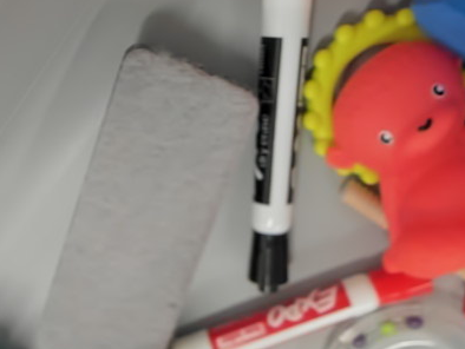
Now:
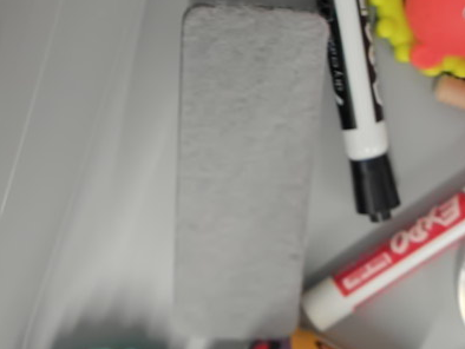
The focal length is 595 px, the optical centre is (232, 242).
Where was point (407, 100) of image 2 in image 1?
[317, 189]
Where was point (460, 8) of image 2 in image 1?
[377, 130]
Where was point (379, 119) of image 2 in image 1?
[289, 201]
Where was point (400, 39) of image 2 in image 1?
[322, 135]
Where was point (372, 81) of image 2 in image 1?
[292, 167]
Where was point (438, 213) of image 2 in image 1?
[316, 299]
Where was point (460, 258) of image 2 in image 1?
[329, 343]
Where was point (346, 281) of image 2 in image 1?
[219, 339]
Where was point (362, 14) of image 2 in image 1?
[298, 105]
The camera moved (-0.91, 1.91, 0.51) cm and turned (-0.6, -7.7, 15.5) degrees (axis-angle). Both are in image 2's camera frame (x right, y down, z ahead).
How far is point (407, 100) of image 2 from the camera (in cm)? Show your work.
Same point in image 1: (317, 189)
Lens distortion: small
Without the rotation = (317, 189) rotated by (0.6, 7.7, -15.5) degrees = (381, 149)
Disparity in y = 149 - 100 = 49 px
Pixels from centre = 149 - 242 = -93 px
Depth = (focal length * move down - pixels from centre * move ahead) / disparity = (595 * 1.91 - (-93) * 0.51) / 49 = (1136.45 - (-47.43)) / 49 = 1183.88 / 49 = 24.2 cm
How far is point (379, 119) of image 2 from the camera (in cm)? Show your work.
Same point in image 1: (289, 201)
Lens distortion: small
Without the rotation = (289, 201) rotated by (0.6, 7.7, -15.5) degrees = (356, 169)
Disparity in y = 169 - 119 = 50 px
Pixels from centre = 169 - 242 = -73 px
Depth = (focal length * move down - pixels from centre * move ahead) / disparity = (595 * 1.91 - (-73) * 0.51) / 50 = (1136.45 - (-37.23)) / 50 = 1173.68 / 50 = 23.5 cm
